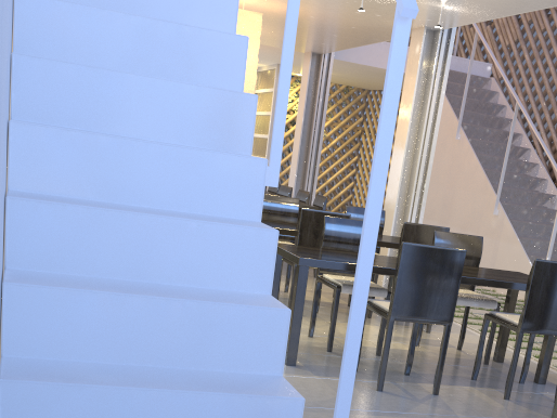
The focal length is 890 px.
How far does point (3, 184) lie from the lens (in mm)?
1189

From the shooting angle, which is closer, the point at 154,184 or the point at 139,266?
the point at 139,266

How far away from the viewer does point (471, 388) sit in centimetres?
267

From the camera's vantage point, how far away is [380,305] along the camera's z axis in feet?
8.47

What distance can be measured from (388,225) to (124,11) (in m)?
3.05

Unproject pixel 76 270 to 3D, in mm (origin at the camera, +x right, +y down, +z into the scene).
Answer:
(-272, 85, 1250)

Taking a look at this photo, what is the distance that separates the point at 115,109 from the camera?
57.9 inches

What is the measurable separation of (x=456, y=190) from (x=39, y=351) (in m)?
5.05

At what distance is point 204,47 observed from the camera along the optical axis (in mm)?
1608

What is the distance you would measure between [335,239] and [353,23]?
1922mm

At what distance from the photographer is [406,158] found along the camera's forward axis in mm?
4612

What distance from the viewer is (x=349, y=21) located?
4.74 metres

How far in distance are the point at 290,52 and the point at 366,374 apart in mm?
1446

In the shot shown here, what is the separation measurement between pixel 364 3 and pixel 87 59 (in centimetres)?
277

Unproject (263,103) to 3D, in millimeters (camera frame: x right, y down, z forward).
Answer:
(-107, -793, 7850)

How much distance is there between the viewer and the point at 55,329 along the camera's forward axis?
3.74 ft

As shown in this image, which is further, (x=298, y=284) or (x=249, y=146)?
(x=298, y=284)

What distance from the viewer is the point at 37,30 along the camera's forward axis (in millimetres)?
1543

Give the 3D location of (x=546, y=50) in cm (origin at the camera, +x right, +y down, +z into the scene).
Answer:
(174, -97, 624)

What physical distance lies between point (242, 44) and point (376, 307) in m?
1.15

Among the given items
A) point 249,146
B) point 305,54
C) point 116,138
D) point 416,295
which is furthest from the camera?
point 305,54

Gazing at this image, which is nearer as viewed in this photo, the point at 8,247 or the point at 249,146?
the point at 8,247

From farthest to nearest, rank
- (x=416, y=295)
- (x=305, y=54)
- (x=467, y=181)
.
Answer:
(x=305, y=54) > (x=467, y=181) > (x=416, y=295)
